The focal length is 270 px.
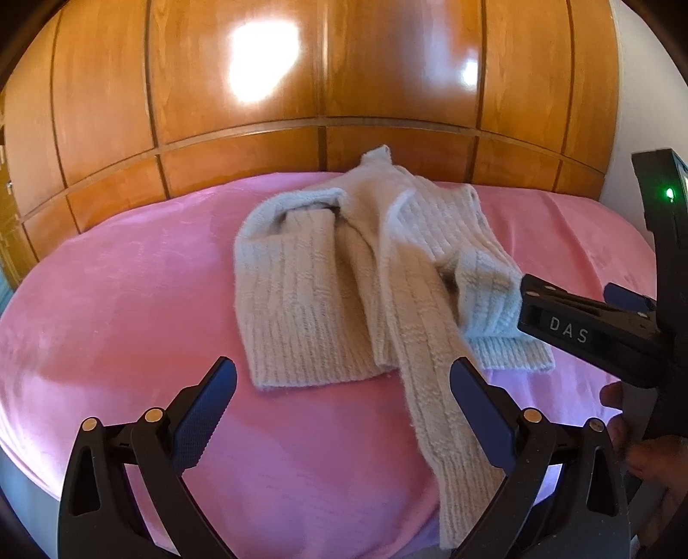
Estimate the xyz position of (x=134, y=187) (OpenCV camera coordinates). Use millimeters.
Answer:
(-560, -254, 506)

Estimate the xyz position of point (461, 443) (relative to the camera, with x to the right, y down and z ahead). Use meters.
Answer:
(0.070, 0.097, 0.126)

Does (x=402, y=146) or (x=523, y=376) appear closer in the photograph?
(x=523, y=376)

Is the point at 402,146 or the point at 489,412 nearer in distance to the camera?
the point at 489,412

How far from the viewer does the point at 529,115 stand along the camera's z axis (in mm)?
455

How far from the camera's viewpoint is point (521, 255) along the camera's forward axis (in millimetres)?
289

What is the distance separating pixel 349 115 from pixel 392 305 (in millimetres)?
467

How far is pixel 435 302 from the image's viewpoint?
204 millimetres

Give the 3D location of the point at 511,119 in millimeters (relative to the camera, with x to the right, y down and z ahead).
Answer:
(420, -412, 472)

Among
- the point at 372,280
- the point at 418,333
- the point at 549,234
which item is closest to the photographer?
the point at 418,333

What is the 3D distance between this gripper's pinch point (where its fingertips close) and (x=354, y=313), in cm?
9.1

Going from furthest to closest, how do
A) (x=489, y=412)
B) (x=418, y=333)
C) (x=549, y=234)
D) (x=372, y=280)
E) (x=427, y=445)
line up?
(x=549, y=234) → (x=372, y=280) → (x=418, y=333) → (x=427, y=445) → (x=489, y=412)

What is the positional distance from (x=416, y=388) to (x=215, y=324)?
0.171 meters

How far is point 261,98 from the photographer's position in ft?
1.443

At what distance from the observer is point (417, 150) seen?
53.6 centimetres

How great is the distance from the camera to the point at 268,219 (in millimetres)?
314

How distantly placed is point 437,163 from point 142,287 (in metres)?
0.622

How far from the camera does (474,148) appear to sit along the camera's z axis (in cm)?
53.0

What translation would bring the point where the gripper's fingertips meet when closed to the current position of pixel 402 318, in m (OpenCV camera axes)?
(0.044, -0.008, 0.063)

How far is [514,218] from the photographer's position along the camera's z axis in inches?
14.00

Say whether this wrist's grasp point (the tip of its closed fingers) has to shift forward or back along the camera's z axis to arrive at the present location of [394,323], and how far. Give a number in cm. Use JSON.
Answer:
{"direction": "forward", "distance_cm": 5.9}

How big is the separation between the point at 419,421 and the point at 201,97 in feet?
2.186

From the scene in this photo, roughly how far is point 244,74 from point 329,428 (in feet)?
2.028

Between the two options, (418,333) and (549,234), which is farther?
(549,234)

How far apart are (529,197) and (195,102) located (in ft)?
2.507

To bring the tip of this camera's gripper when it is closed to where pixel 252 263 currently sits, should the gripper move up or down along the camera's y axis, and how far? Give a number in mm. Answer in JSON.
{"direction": "up", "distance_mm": 54}

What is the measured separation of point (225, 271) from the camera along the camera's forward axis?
0.861 feet
